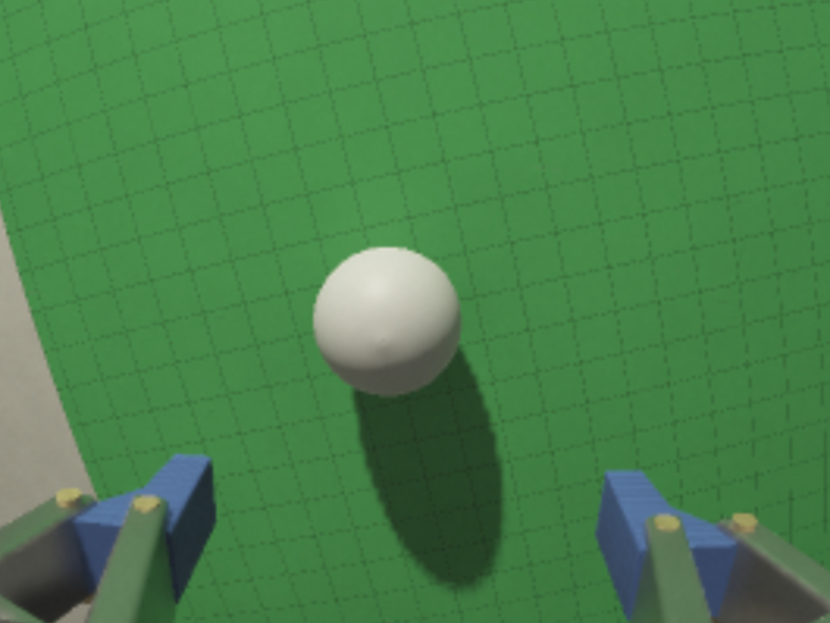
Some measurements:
How much further along its pointing direction must the tool tip go to reach the level of the ball?
[A] 92.1 cm
[B] 11.9 cm
[C] 46.5 cm
[D] 23.5 cm

[B] 11.9 cm

Do we move right or left to line up with the surface at column 772, row 280?
[A] right
[B] left

[A] right

How far apart sideways are the gripper tips and the ball, and in what direction?

left by 0.9 cm

Determine whether the surface at column 671, row 317 is positioned to the right of the gripper in the frame.
[A] Yes
[B] No

[A] Yes

The ball: how far above or below the gripper axis, as the wrist camera sees it?

up by 0.2 cm

